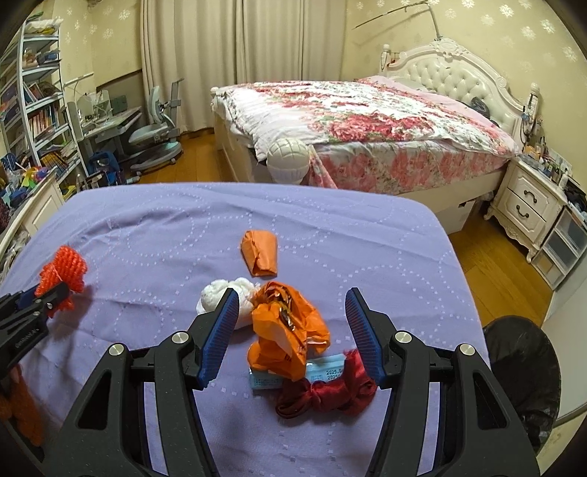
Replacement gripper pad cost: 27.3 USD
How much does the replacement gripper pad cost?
27.3 USD
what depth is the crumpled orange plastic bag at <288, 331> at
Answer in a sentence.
The camera sees the crumpled orange plastic bag at <288, 331> at a depth of 12.1 cm.
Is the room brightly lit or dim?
Bright
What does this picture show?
Black gripper fingers reach over crumpled orange, white and dark red items on a covered table in a bedroom.
